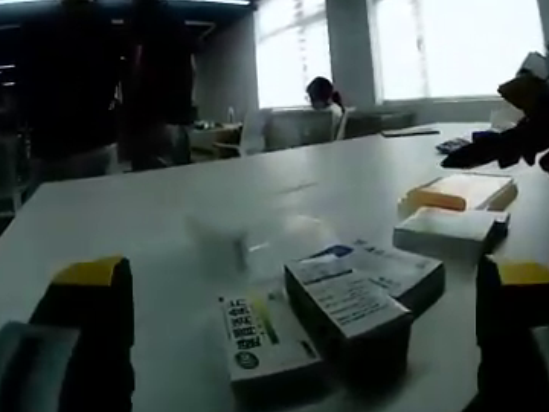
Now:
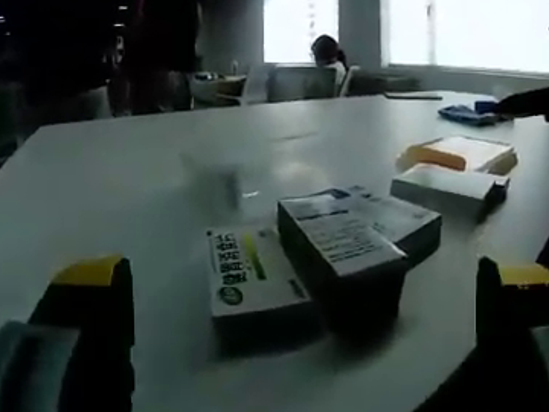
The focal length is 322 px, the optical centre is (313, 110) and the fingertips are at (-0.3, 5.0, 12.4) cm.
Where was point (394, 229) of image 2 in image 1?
[398, 282]
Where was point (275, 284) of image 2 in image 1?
[288, 347]
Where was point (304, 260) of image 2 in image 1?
[313, 322]
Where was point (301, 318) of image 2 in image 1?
[313, 376]
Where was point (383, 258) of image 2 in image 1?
[389, 316]
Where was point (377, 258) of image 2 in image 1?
[383, 317]
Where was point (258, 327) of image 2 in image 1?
[274, 387]
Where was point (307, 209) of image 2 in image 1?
[313, 272]
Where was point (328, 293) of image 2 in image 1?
[338, 353]
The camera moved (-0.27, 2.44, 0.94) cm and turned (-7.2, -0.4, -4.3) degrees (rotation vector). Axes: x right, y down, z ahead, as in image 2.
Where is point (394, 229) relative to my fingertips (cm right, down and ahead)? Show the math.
Same point in image 1: (398, 282)
Lens distortion: too large to triangulate
Depth by eye ≈ 26.4 cm
Right of the camera ≈ 7.1 cm
Down from the camera ≈ 10.5 cm
Offset = (right, down, depth) - fingertips = (7.1, 10.5, 26.4) - (-0.3, 5.0, 12.4) = (7.4, 5.5, 14.0) cm
If I closed now, would that point be between the fingertips? no
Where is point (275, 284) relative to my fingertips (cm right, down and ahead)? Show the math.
Same point in image 1: (288, 347)
Lens distortion: too large to triangulate
Depth by eye ≈ 19.0 cm
Right of the camera ≈ -2.5 cm
Down from the camera ≈ 11.5 cm
Offset = (right, down, depth) - fingertips = (-2.5, 11.5, 19.0) - (-0.3, 5.0, 12.4) = (-2.2, 6.5, 6.6) cm
If I closed now, would that point be between the fingertips? no
